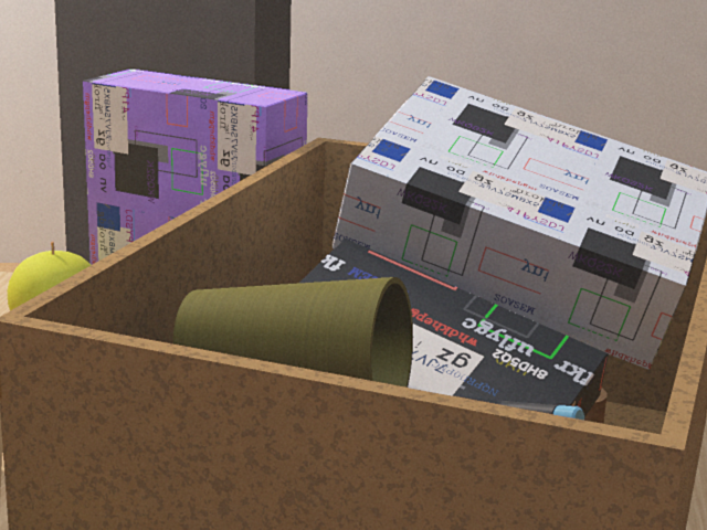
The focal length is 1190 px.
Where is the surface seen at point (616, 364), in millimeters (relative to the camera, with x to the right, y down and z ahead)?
(187, 71, 853)

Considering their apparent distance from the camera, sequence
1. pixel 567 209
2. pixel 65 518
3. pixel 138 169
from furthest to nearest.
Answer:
pixel 138 169 > pixel 567 209 > pixel 65 518

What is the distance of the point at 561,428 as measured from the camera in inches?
17.83

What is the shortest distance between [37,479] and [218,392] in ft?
0.370

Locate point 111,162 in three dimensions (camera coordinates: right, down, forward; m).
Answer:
(-0.190, -0.080, 0.930)

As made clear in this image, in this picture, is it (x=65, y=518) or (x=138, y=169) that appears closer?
(x=65, y=518)

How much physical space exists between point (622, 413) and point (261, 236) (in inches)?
11.23

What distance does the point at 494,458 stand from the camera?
1.531 feet

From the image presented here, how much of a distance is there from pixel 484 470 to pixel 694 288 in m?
0.397

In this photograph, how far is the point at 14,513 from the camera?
0.563 metres

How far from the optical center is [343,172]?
880 mm

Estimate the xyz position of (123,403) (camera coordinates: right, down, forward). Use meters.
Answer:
(-0.101, 0.061, 0.521)

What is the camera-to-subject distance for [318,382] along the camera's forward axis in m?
0.483

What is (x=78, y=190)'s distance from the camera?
2421 mm

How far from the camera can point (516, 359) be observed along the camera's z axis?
2.073ft

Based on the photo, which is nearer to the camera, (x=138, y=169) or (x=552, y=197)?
(x=552, y=197)

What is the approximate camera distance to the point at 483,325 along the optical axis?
651mm

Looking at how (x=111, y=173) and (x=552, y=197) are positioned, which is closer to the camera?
(x=552, y=197)

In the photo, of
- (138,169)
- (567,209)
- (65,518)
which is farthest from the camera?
(138,169)

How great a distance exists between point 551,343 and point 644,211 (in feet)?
0.376

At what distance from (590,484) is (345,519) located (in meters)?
0.106

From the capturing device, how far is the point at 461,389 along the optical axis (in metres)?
0.616

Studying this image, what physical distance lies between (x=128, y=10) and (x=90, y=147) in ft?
4.677
